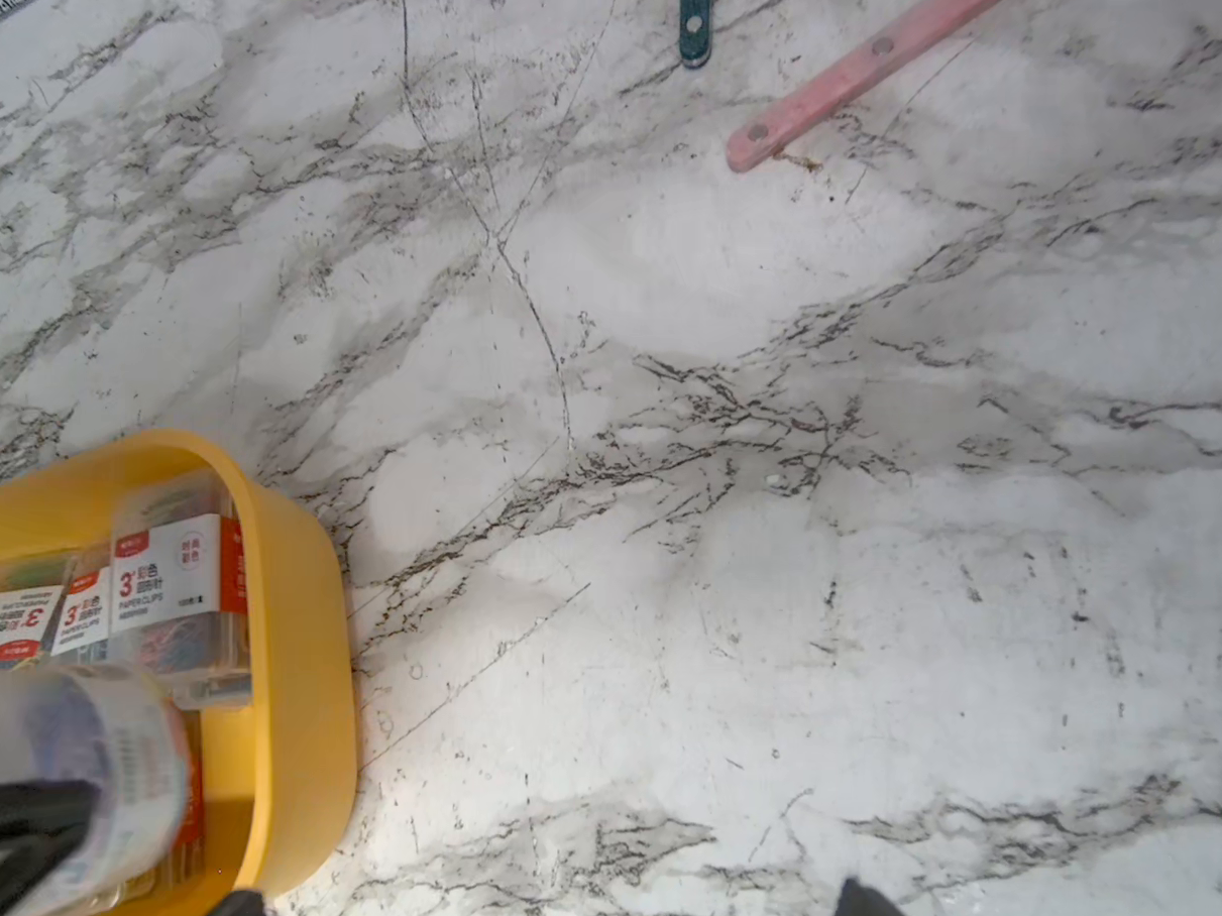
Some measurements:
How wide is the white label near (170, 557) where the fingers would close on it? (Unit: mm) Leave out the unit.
32

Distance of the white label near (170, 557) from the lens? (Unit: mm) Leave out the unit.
241

